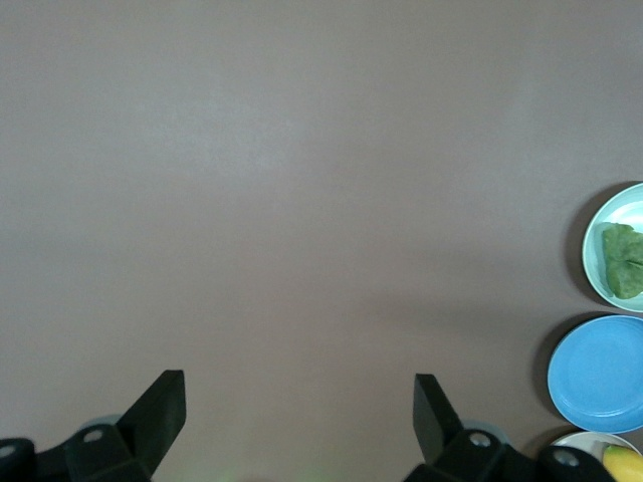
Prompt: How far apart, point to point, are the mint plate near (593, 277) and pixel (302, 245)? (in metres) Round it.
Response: 0.45 metres

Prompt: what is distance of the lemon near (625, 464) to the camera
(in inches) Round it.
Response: 24 inches

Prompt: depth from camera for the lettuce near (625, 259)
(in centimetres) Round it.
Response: 58 centimetres

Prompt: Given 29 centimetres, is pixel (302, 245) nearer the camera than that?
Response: No

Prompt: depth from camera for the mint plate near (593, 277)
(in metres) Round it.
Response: 0.59 metres

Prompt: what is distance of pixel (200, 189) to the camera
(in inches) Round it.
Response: 24 inches

